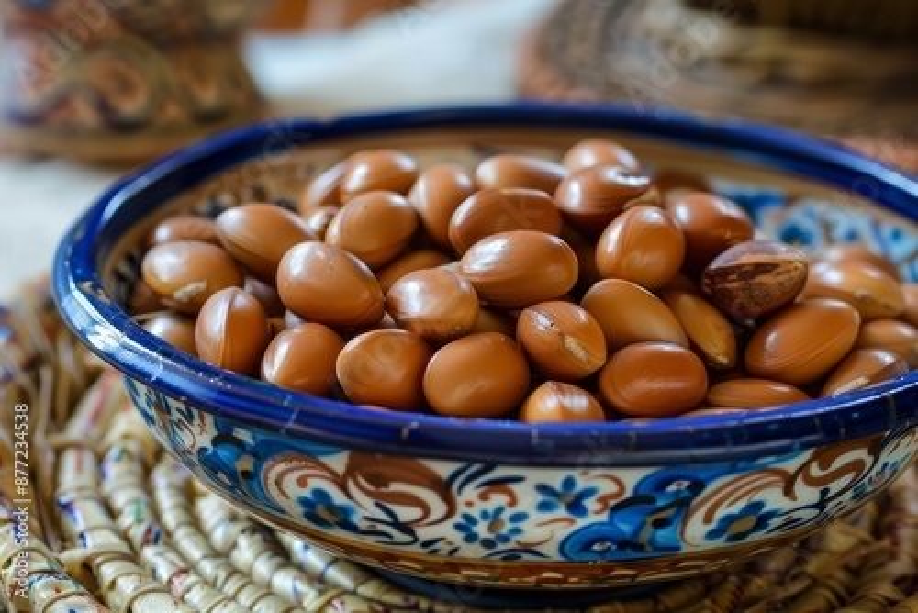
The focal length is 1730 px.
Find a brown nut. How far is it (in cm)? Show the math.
Location: (520, 268)
Opposite edges: (459, 268), (575, 267)
Apparent size = √((575 - 459)² + (268 - 267)²) = 116 px
Real size ≈ 2.4 cm
Distance from the camera = focal length · real size / apparent size = 1730 · 2.4 / 116 = 35.8 cm
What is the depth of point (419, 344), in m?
0.348
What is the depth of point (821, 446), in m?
0.321
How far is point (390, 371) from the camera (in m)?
0.340
